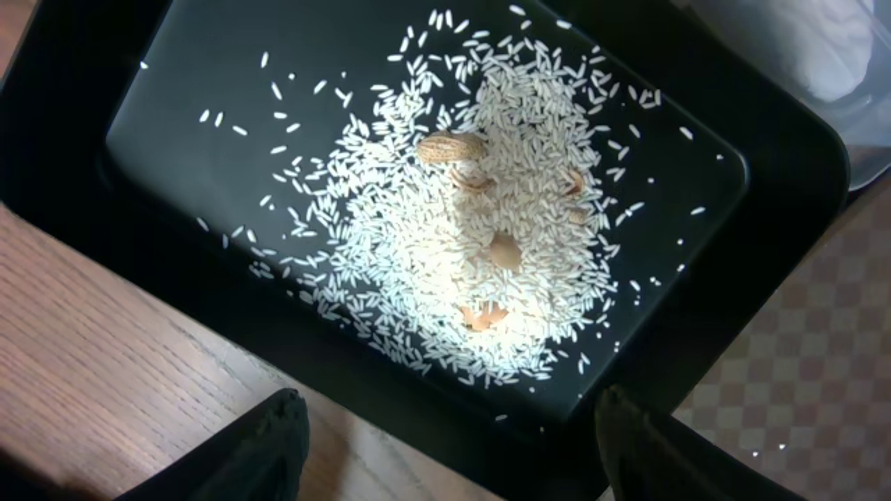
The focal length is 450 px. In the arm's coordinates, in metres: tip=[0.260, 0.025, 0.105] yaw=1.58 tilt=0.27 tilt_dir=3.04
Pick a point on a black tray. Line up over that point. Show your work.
Black tray: pixel (780, 153)
Where the gripper would land: (439, 279)
Error right in the picture ≈ 0.136 m
Error up in the picture ≈ 0.057 m
Picture right, in the arm's axes = (cos(yaw), sin(yaw)) = (cos(1.58), sin(1.58)) = (-0.009, 1.000)
Picture up, in the arm's axes = (-sin(yaw), cos(yaw)) = (-1.000, -0.009)
Move = error right * picture right + error up * picture up = 0.136 * (-0.009, 1.000) + 0.057 * (-1.000, -0.009) = (-0.058, 0.135) m
New position = tip + move = (0.260, 0.025) + (-0.058, 0.135) = (0.202, 0.160) m
Distance to move = sqrt((-0.058)^2 + 0.135^2) = 0.147 m
Lined up before moving (within 0.02 m)? 0.147 >= 0.02, so no
